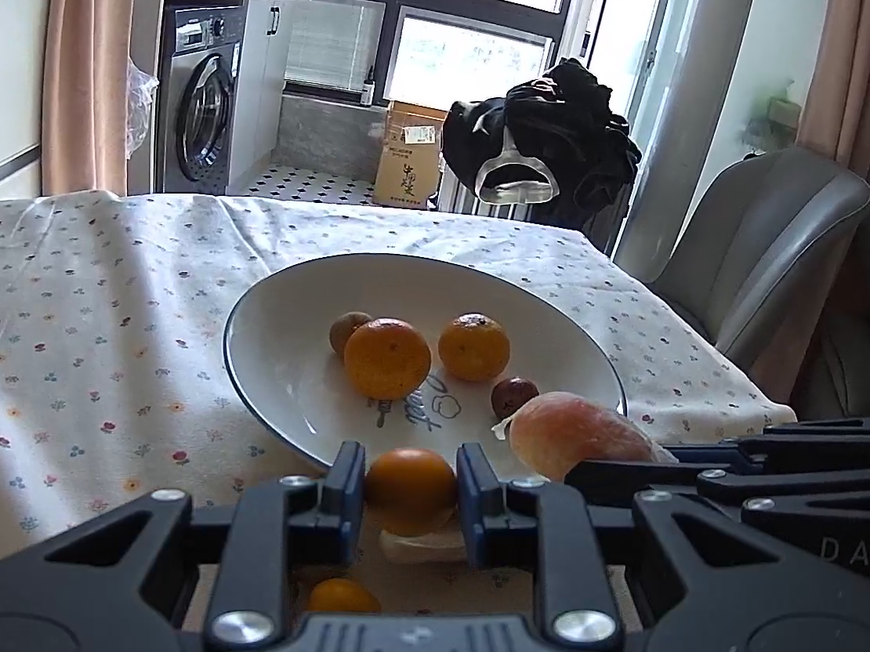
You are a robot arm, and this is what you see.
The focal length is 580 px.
Does the small orange fruit at pixel x=387, y=359 span less than 100 mm in width? Yes or no? Yes.
The spot occupied by the white bowl at pixel x=287, y=374 is where the small orange fruit at pixel x=387, y=359 needs to end up; what move in the camera's left/right, up/down and forward/back directions gets it there? 53 mm left, 9 mm down, 6 mm forward.
